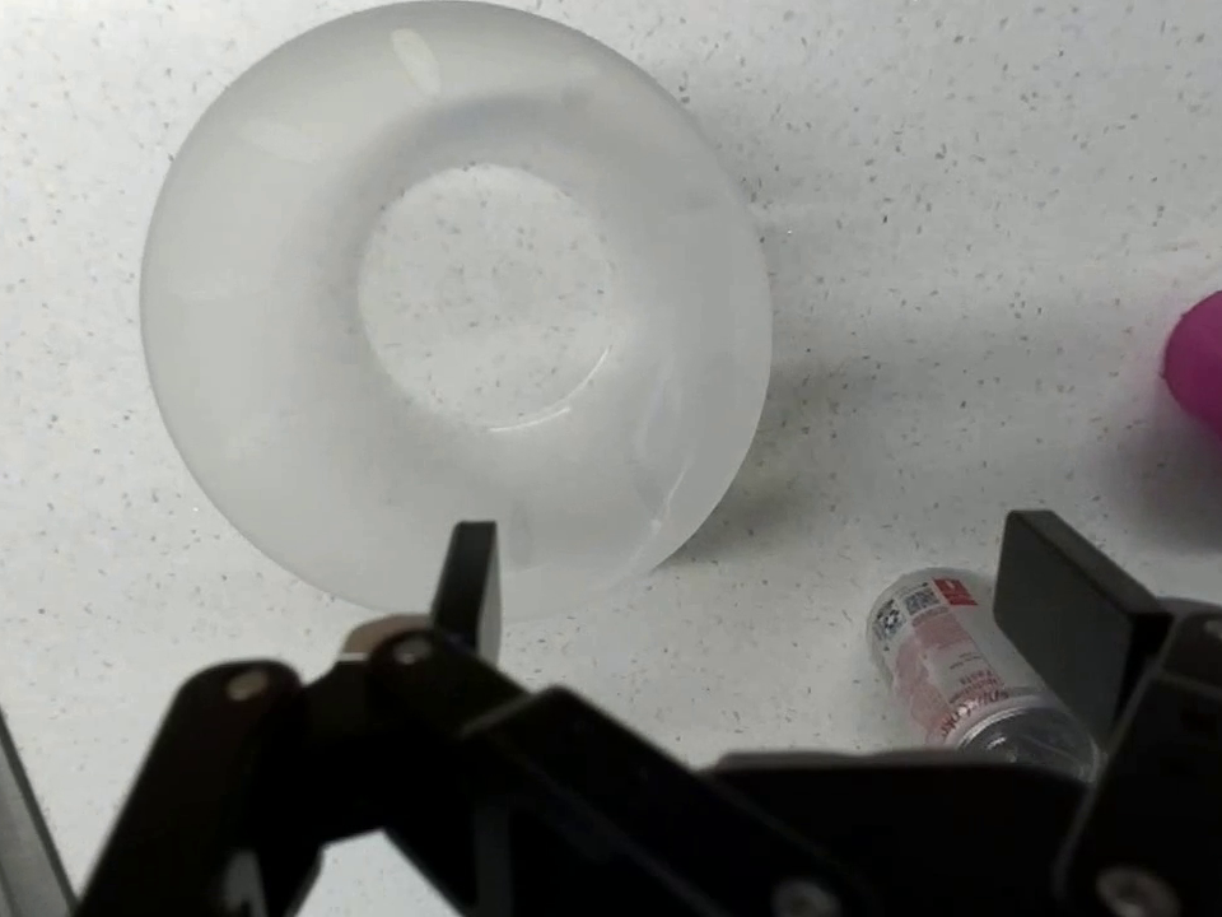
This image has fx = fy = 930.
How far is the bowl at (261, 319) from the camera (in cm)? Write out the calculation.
Real span: about 19.4 cm
Edge pixels: (140, 288), (770, 326)
Apparent span = sqrt((770 - 140)^2 + (326 - 288)^2) = 631 px
Distance = focal length * real span / apparent span = 930 * 19.4 / 631 = 28.6 cm
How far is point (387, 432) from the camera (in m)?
0.366
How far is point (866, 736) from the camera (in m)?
0.436
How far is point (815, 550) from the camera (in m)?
0.407
